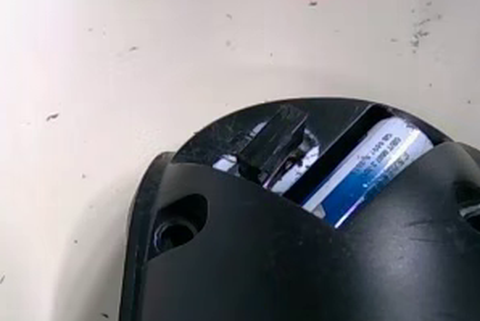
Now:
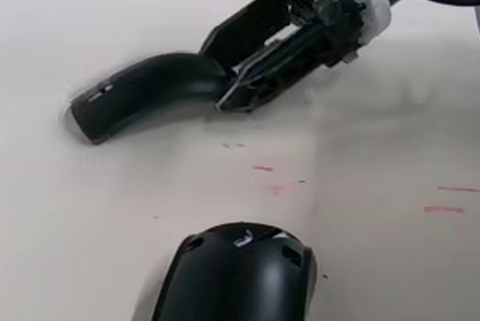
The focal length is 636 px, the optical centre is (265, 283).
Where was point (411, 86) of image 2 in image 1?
out of view
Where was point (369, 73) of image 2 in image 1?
out of view
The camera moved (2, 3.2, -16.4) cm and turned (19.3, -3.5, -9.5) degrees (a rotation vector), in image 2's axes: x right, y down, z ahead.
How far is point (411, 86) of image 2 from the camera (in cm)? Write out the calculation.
In image 1: out of view, so can't triangulate
Estimated depth ≈ 42.2 cm
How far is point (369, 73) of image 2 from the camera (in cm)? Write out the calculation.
In image 1: out of view, so can't triangulate
Estimated depth ≈ 43.5 cm
